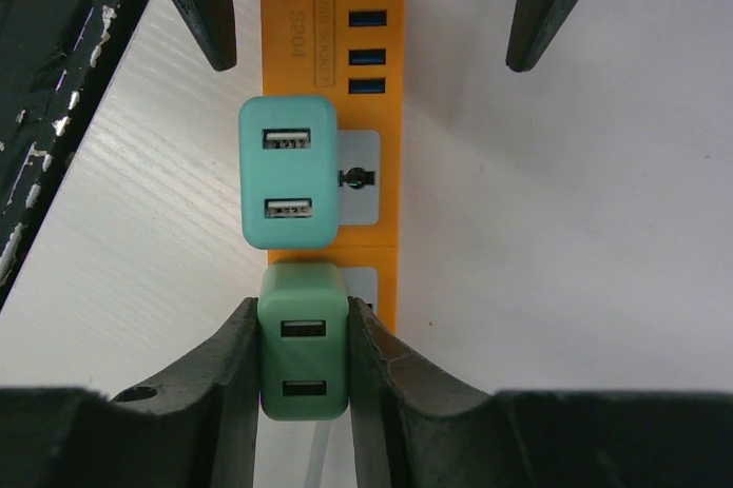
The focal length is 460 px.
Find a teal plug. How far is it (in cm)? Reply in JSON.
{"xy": [303, 300], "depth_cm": 12.4}
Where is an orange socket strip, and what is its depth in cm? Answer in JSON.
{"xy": [309, 37], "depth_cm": 15.2}
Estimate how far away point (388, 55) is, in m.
0.153
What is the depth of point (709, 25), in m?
0.175
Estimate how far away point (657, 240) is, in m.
0.192
